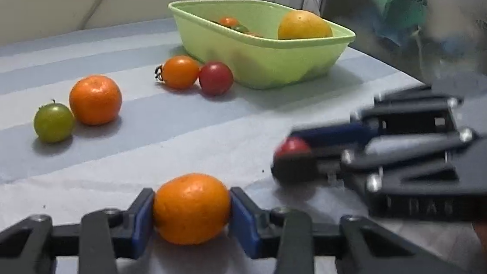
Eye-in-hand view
Width of the orange tomato at pixel (179,71) please. A rough figure will do.
31 mm.
Determine the physical width of the red tomato at pixel (215,79). A rough figure will do.
28 mm.
Which one is closer to the lens, the small orange fruit at pixel (191,205) or the red tomato at pixel (215,79), in this image?
The small orange fruit.
Estimate the true distance between the orange tomato at pixel (179,71) and the small orange fruit at pixel (191,205). A rough figure will do.
169 mm.
I'd like to know the distance between the green tomato at pixel (53,122) and the light green basket at pixel (259,63). A rough figure will do.
173 mm.
